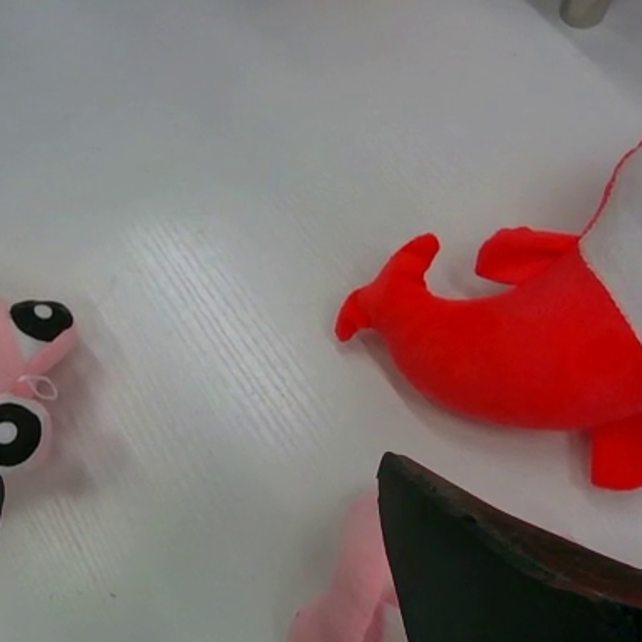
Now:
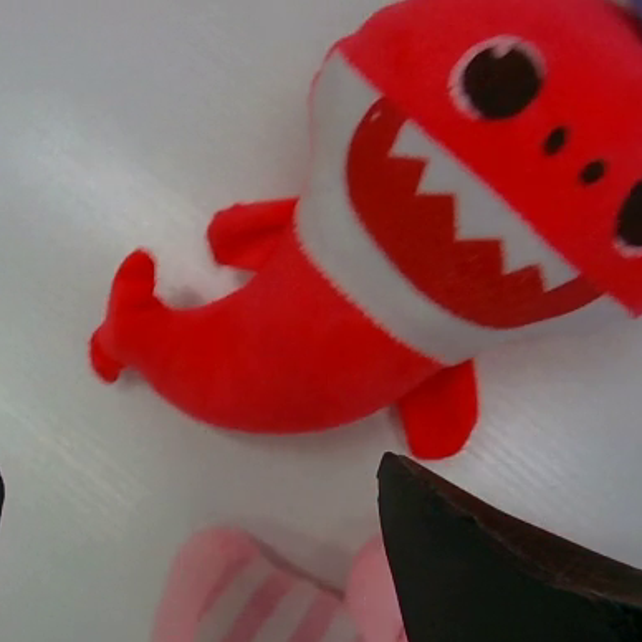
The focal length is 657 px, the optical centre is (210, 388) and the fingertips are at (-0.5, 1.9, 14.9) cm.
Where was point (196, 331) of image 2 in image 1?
[455, 313]
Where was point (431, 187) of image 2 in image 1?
out of view
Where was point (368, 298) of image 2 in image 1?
[638, 316]
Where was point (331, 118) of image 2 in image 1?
out of view
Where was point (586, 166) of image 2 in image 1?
out of view
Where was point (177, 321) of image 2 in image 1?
[435, 304]
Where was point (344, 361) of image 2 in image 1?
[592, 365]
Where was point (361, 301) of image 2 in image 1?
[632, 317]
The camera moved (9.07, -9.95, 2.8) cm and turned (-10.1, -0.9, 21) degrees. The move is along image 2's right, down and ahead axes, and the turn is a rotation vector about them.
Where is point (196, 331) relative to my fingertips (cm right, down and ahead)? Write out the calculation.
Same point in image 1: (455, 313)
Lens distortion: small
Without the rotation = (455, 313) rotated by (10.1, 0.9, -21) degrees = (412, 103)
Shift in y = 103 - 331 = -228 px
Pixels from centre = 103 - 388 = -285 px
Depth = (focal length * move down - pixels from centre * move ahead) / shift = (657 * (-9.95) - (-285) * 2.8) / (-228) = (-6537.15 - (-798)) / (-228) = -5739.15 / (-228) = 25.2 cm
Right of the camera = (x - centre x) * depth / focal length = (196 - 210) * 25.2 / 657 = -0.5 cm
Down from the camera = (y - centre y) * depth / focal length = (331 - 388) * 25.2 / 657 = -2.2 cm
From the fingertips = (right, down, depth) - fingertips = (-0.5, -2.2, 25.2) - (-0.5, 1.9, 14.9) = (0.0, -4.1, 10.3) cm
Between the fingers? no
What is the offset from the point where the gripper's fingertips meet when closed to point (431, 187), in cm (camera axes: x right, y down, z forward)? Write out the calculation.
Same point in image 1: out of view, so can't triangulate
Depth by eye: about 18.8 cm
Right of the camera = (x - centre x) * depth / focal length = (431 - 210) * 18.8 / 657 = 6.3 cm
Down from the camera = (y - centre y) * depth / focal length = (187 - 388) * 18.8 / 657 = -5.8 cm
From the fingertips = (right, down, depth) - fingertips = (6.3, -5.8, 18.8) - (-0.5, 1.9, 14.9) = (6.8, -7.7, 3.9) cm
Between the fingers? no
